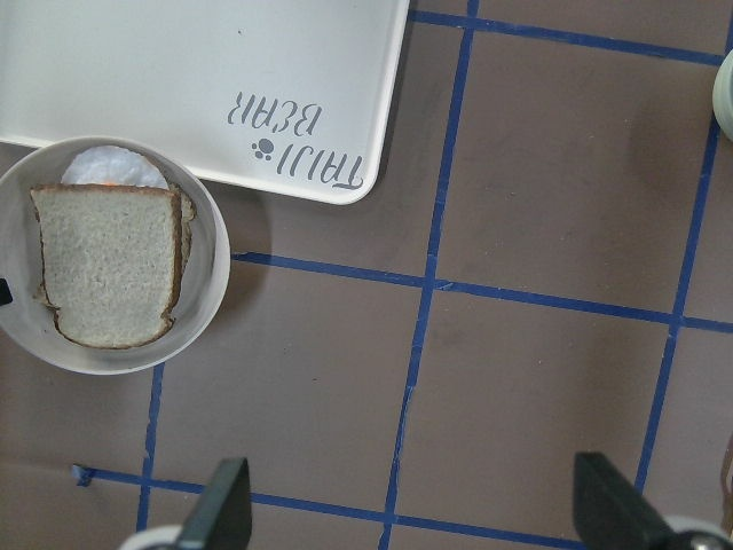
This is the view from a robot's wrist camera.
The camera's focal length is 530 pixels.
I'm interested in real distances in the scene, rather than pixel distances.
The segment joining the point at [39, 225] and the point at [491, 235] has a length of 0.386 m.
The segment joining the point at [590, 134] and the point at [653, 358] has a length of 0.220 m.
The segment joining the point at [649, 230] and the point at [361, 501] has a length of 0.381 m.
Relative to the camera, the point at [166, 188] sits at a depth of 0.419 m.
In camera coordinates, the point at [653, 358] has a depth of 0.506 m.
